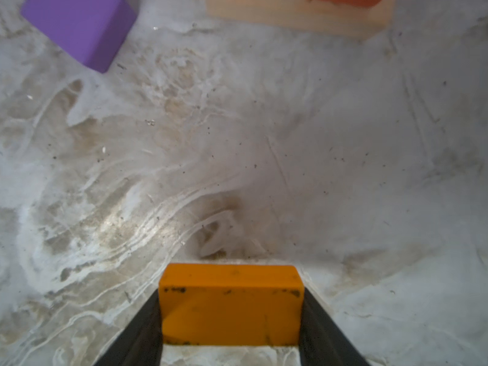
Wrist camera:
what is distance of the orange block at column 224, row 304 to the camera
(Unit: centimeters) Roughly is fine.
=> 8 centimeters
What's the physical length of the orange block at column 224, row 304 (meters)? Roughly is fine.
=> 0.06 meters
